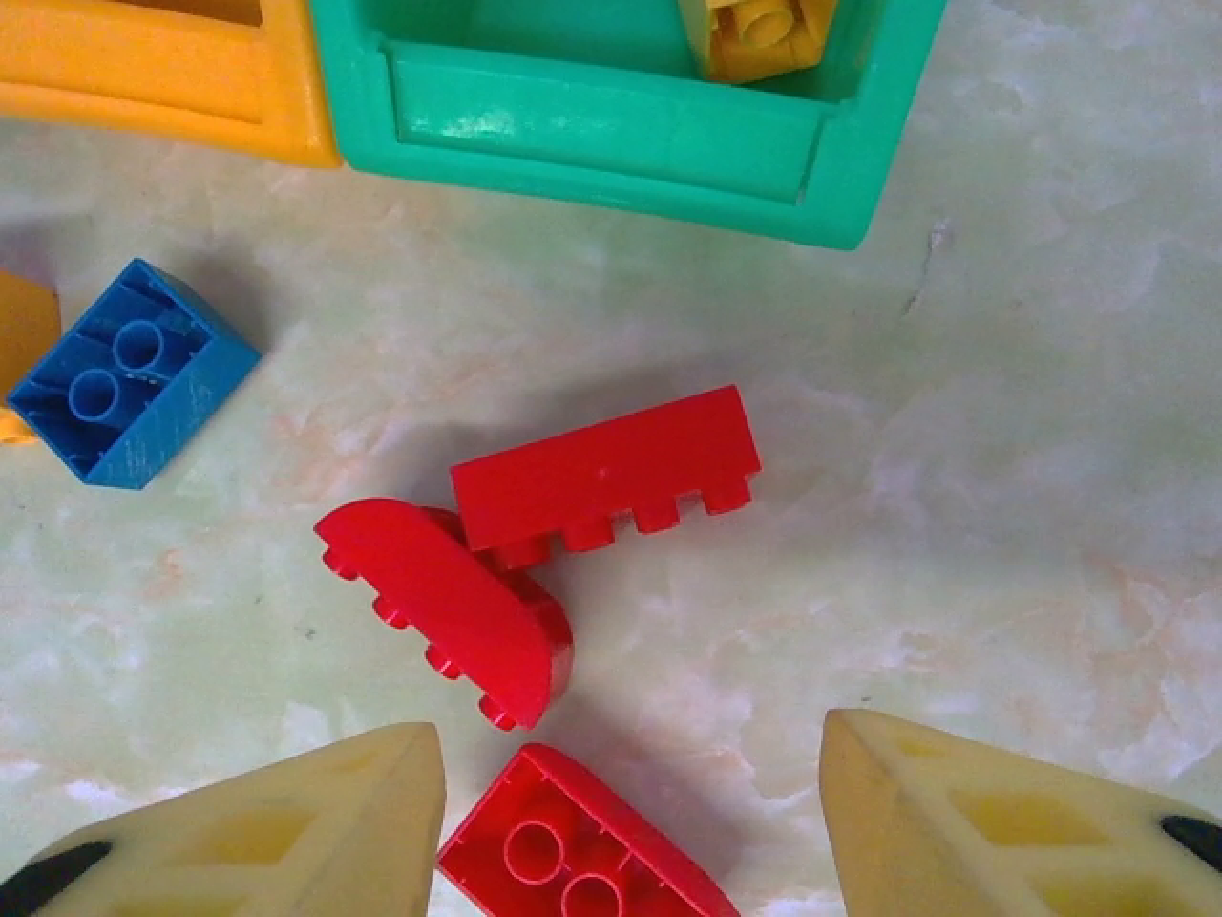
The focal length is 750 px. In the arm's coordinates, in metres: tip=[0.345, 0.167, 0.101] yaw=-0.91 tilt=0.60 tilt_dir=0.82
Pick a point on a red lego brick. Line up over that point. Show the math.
Red lego brick: at (548, 841)
Spot straight below the gripper: (668, 669)
Error right in the picture ≈ -0.026 m
Error up in the picture ≈ -0.035 m
Picture right, in the arm's axes = (cos(yaw), sin(yaw)) = (cos(-0.91), sin(-0.91)) = (0.614, -0.790)
Picture up, in the arm's axes = (-sin(yaw), cos(yaw)) = (0.790, 0.614)
Move = error right · picture right + error up · picture up = -0.026 · (0.614, -0.790) + (-0.035) · (0.790, 0.614) = (-0.044, -0.001) m
New position = tip + move = (0.345, 0.167) + (-0.044, -0.001) = (0.301, 0.166) m
Length of the move = √((-0.044)² + (-0.001)²) = 0.044 m
Lined up before moving (within 0.02 m)? 0.044 ≥ 0.02, so no
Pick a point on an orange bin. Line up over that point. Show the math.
Orange bin: at (210, 71)
Spot straight below the gripper: (668, 669)
Error right in the picture ≈ -0.095 m
Error up in the picture ≈ 0.136 m
Picture right, in the arm's axes = (cos(yaw), sin(yaw)) = (cos(-0.91), sin(-0.91)) = (0.614, -0.790)
Picture up, in the arm's axes = (-sin(yaw), cos(yaw)) = (0.790, 0.614)
Move = error right · picture right + error up · picture up = -0.095 · (0.614, -0.790) + 0.136 · (0.790, 0.614) = (0.049, 0.159) m
New position = tip + move = (0.345, 0.167) + (0.049, 0.159) = (0.394, 0.326) m
Length of the move = √(0.049² + 0.159²) = 0.166 m
Lined up before moving (within 0.02 m)? 0.166 ≥ 0.02, so no
